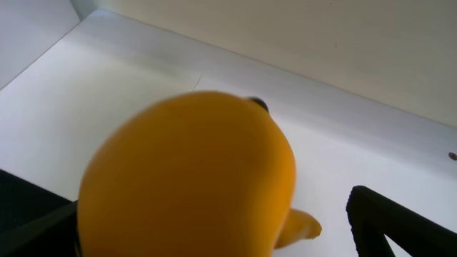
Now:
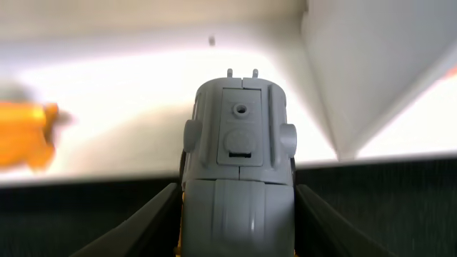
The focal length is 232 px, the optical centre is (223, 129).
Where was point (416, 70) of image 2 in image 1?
out of view
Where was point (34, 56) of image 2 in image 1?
[233, 75]
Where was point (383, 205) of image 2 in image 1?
out of view
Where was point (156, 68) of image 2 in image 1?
[393, 164]
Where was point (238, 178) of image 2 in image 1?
moved
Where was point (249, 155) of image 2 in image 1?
moved
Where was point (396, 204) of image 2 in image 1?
out of view
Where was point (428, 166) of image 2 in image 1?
out of view
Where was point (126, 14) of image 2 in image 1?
[372, 77]
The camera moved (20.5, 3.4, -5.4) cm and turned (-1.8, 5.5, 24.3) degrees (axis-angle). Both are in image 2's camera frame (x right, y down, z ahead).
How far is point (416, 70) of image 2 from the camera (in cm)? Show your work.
In image 1: out of view, so can't triangulate
Depth ~ 11.5 cm
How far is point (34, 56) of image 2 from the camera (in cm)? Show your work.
In image 1: (233, 75)
Lens distortion: small
With the camera's turn undone = (233, 75) rotated by (1.8, -5.5, -24.3) degrees = (186, 73)
Parallax in x = 186 - 34 = 152 px
Pixels from centre = 186 - 223 = -37 px
Depth = (focal length * move right - pixels from centre * move ahead) / parallax = (232 * 20.5 - (-37) * (-5.4)) / 152 = (4756 - 199.8) / 152 = 4556.2 / 152 = 30.0 cm
